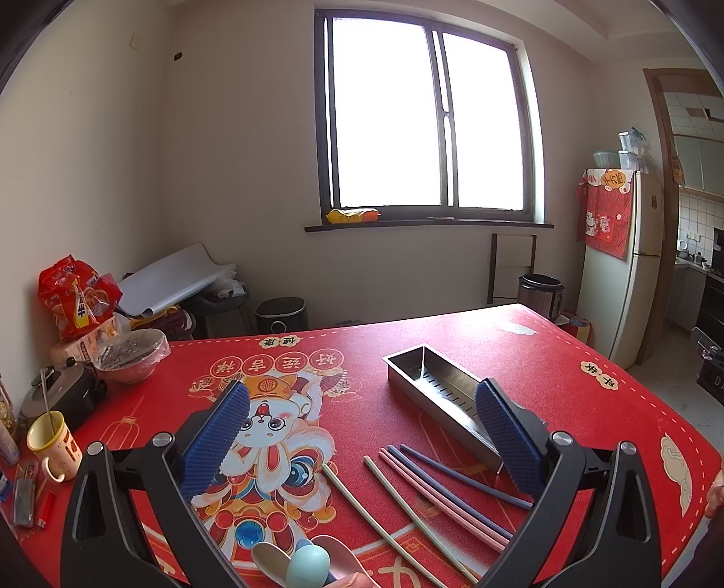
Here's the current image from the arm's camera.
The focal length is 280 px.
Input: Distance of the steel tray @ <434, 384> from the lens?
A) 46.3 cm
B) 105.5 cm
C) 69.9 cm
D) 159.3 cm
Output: A
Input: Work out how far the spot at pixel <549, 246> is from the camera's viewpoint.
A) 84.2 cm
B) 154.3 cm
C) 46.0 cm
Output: B
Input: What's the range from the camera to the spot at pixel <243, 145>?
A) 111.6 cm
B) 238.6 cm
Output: A
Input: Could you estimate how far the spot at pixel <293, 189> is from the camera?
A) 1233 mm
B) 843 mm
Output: A
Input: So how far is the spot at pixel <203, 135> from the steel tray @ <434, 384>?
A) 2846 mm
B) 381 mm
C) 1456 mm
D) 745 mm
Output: C
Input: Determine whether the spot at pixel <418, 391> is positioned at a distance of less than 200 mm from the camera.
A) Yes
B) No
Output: B
